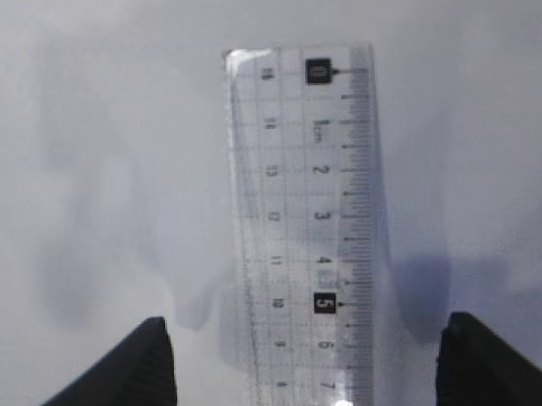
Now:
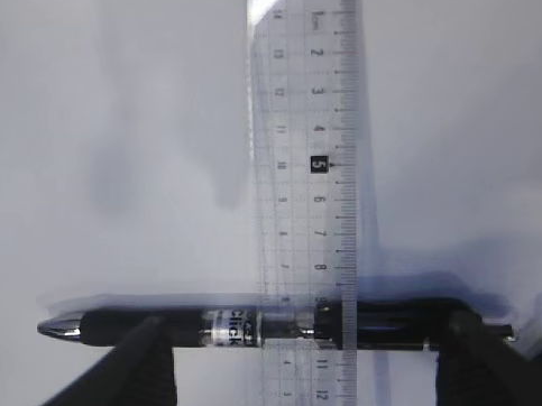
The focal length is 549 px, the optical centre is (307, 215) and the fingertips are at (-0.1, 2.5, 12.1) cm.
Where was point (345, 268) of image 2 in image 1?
out of view
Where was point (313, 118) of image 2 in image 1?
[317, 248]
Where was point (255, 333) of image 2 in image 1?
out of view
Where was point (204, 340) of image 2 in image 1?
out of view
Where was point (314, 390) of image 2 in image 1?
out of view
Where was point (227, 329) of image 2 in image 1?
out of view
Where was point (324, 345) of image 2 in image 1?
out of view
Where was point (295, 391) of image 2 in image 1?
out of view
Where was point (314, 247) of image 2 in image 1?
[320, 403]
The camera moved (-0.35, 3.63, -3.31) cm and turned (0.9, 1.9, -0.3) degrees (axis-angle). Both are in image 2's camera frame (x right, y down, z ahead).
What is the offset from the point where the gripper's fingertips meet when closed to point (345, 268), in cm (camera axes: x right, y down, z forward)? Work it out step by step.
Same point in image 1: out of view, so can't triangulate
Depth by eye ≈ 16.3 cm
Right of the camera = (x − centre x) × depth ÷ focal length = (345 − 307) × 16.3 ÷ 549 = 1.1 cm
Down from the camera = (y − centre y) × depth ÷ focal length = (268 − 215) × 16.3 ÷ 549 = 1.6 cm
Offset = (right, down, depth) − fingertips = (1.1, 1.6, 16.3) − (-0.1, 2.5, 12.1) = (1.2, -0.9, 4.2) cm
Would the fingertips close on that exact spot? no
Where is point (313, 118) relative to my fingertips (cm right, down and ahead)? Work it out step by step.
Same point in image 1: (317, 248)
Lens distortion: small
Corrected for the turn = (317, 248) rotated by (-0.9, -1.9, 0.3) degrees = (299, 257)
Shift in y = 257 − 118 = 139 px
Pixels from centre = 257 − 215 = 42 px
Depth = (focal length × move down − pixels from centre × move ahead) ÷ shift = (549 × 3.63 − 42 × (-3.31)) ÷ 139 = (1992.87 − (-139.02)) ÷ 139 = 2131.89 ÷ 139 = 15.3 cm
Right of the camera = (x − centre x) × depth ÷ focal length = (313 − 307) × 15.3 ÷ 549 = 0.2 cm
Down from the camera = (y − centre y) × depth ÷ focal length = (118 − 215) × 15.3 ÷ 549 = -2.7 cm
Offset = (right, down, depth) − fingertips = (0.2, -2.7, 15.3) − (-0.1, 2.5, 12.1) = (0.3, -5.2, 3.2) cm
Would the fingertips close on that exact spot? no
